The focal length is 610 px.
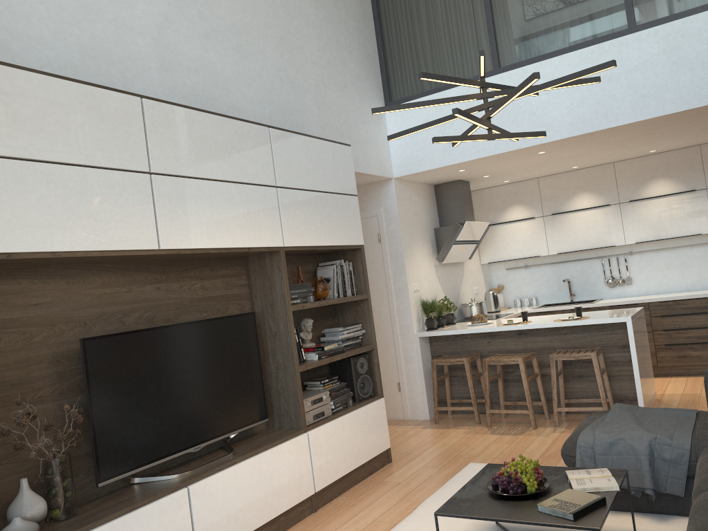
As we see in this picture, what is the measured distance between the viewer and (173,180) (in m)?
3.21

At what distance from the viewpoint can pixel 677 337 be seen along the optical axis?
6.44 m

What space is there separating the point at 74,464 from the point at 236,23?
3074 mm

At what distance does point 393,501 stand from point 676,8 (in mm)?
4257

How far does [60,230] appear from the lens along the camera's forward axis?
2.64 metres

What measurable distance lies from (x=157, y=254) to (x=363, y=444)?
7.06 ft

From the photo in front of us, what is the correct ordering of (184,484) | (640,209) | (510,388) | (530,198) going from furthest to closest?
1. (530,198)
2. (640,209)
3. (510,388)
4. (184,484)

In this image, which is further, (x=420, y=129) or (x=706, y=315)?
(x=706, y=315)

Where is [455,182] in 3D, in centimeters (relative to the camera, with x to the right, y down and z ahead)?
(112, -92, 677)

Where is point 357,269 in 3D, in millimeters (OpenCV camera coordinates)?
(30, 35, 4797)

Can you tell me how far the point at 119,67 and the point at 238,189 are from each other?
93cm

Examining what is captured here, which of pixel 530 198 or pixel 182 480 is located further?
pixel 530 198

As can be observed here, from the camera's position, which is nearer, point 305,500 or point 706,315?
point 305,500

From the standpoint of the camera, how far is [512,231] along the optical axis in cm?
759

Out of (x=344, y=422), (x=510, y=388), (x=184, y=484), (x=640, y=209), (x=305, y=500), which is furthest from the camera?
(x=640, y=209)

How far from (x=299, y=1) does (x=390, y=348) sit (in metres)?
3.32

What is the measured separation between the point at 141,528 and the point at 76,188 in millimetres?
1562

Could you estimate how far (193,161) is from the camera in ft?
11.0

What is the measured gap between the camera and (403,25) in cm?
602

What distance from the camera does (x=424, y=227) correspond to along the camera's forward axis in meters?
6.54

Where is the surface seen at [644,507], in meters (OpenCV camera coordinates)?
(1.51, 1.26, 3.19)

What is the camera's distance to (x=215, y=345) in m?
3.58

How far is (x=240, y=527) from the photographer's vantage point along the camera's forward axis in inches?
130
